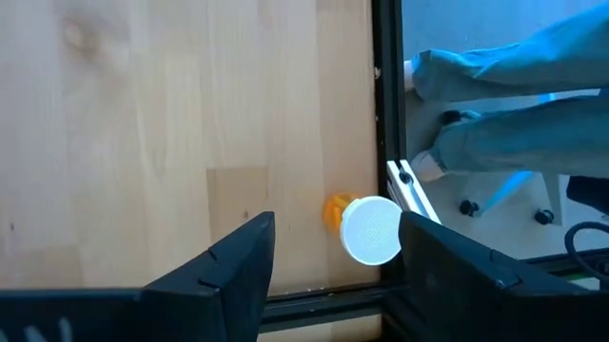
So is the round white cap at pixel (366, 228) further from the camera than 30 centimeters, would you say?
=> nope
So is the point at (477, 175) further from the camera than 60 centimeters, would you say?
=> yep
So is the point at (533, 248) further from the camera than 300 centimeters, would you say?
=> nope
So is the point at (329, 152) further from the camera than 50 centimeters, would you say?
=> nope
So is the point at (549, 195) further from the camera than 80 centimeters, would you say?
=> yep
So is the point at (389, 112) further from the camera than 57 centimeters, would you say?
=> nope
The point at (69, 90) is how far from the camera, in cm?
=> 21.8 centimeters
